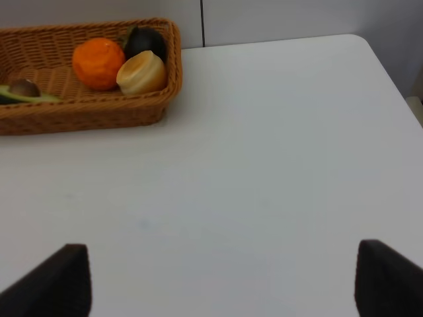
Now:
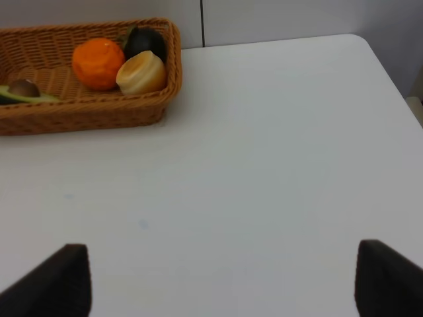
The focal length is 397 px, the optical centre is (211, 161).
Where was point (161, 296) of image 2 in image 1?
[162, 295]
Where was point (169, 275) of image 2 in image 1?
[170, 275]
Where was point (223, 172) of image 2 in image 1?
[224, 171]
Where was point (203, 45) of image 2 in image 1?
[204, 45]
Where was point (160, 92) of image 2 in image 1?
[160, 92]
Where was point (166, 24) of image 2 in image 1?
[166, 23]
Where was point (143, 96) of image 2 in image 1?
[143, 96]
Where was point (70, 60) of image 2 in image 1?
[70, 60]
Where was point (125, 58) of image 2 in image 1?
[126, 58]
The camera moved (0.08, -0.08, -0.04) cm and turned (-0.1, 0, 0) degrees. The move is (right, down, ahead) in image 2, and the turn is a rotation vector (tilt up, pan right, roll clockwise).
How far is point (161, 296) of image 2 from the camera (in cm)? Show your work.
In image 1: (162, 295)
Lens distortion: small
Without the rotation = (162, 295) rotated by (0.1, 0, 0) degrees = (162, 294)
Disparity in y = 294 - 296 = -2 px, too small to triangulate
Depth ≈ 37.8 cm
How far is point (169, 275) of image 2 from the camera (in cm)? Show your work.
In image 1: (170, 275)
Lens distortion: small
Without the rotation = (170, 275) rotated by (0.1, 0, 0) degrees = (170, 274)
Disparity in x = 170 - 169 = 1 px, too small to triangulate
Depth ≈ 39.1 cm
